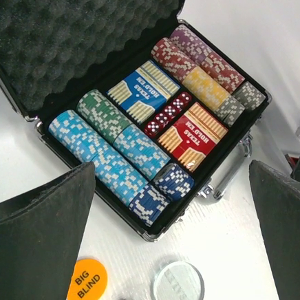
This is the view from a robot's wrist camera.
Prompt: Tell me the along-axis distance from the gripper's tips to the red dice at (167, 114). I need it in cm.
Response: 18.9 cm.

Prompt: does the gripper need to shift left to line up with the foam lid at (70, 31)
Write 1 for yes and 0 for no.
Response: 1

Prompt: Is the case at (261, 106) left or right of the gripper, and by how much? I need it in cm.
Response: 13.9 cm to the right.

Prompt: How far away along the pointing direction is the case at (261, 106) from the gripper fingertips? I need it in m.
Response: 0.224 m.

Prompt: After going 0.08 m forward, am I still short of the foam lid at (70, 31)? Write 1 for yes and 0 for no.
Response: 1

